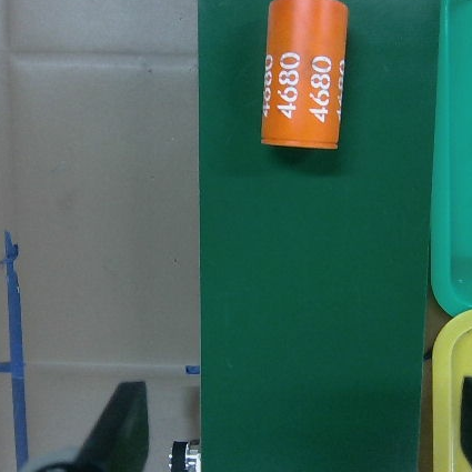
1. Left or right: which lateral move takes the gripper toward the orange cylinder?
right
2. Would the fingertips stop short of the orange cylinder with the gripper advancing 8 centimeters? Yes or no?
yes
